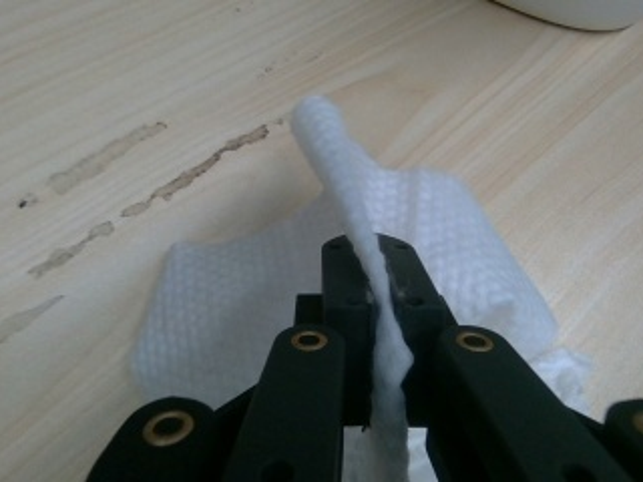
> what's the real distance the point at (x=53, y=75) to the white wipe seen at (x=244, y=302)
11.7 cm.
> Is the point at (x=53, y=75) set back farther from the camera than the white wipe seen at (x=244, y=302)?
Yes.
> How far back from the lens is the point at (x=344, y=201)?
9.9 cm.
